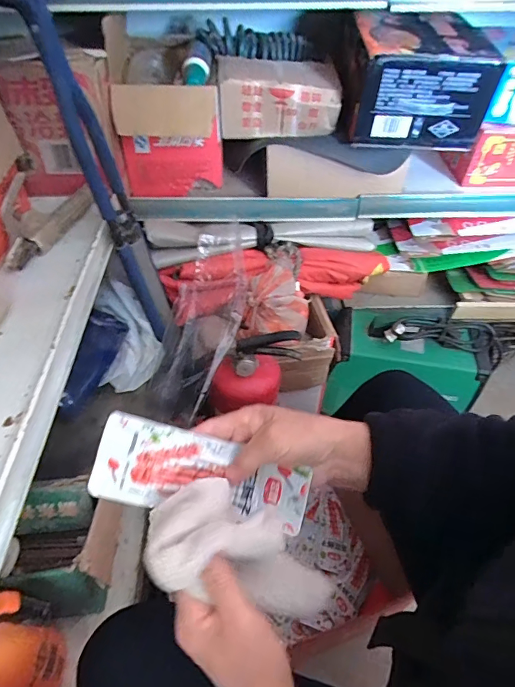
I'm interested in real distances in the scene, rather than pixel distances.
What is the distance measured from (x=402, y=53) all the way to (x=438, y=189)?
35.9 cm

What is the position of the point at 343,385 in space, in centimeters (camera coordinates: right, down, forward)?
(20.3, 9.9, 101.6)

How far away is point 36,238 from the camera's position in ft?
2.28

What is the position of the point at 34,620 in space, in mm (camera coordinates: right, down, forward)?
(-260, 323, 500)

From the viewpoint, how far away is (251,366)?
73.1 centimetres

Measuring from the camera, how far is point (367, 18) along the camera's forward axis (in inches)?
30.84

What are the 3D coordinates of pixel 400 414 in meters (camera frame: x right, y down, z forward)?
(0.123, 0.061, 0.369)

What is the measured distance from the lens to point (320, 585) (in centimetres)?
34.9

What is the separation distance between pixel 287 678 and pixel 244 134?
2.929 feet

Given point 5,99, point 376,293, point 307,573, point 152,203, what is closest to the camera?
point 307,573

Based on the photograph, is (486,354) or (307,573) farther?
(486,354)

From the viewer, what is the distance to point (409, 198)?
0.97 meters

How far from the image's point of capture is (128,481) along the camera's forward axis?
339mm

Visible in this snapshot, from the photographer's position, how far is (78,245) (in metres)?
0.75

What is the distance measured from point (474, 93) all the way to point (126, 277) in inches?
29.10

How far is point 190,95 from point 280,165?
226mm

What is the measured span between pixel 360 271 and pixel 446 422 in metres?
0.66

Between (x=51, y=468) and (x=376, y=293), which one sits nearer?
(x=51, y=468)

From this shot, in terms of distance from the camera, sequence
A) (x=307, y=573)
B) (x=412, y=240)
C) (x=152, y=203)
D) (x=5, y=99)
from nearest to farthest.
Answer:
1. (x=307, y=573)
2. (x=5, y=99)
3. (x=152, y=203)
4. (x=412, y=240)

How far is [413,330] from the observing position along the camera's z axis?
3.101 feet

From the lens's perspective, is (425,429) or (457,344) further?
(457,344)

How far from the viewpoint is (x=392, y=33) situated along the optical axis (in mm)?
822

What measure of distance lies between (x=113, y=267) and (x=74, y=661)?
652mm
